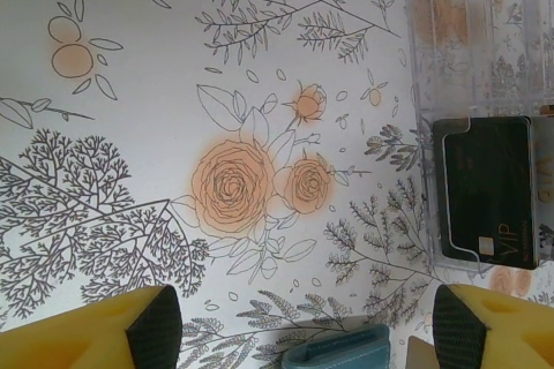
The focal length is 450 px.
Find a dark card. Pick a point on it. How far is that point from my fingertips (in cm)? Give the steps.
Where the fingertips would meet: at (306, 305), depth: about 9.4 cm
Dark card: at (483, 158), depth: about 26.0 cm
Ahead = object depth - fingertip depth = 26.0 - 9.4 = 16.6 cm
Right of the fingertips: about 10.5 cm
Down from the fingertips: about -2.4 cm
Distance = sqrt(ahead^2 + right^2 + down^2) = sqrt(16.6^2 + 10.5^2 + (-2.4)^2) = 19.8 cm
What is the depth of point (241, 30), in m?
0.19
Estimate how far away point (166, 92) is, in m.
0.17
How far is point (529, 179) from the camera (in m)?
0.25
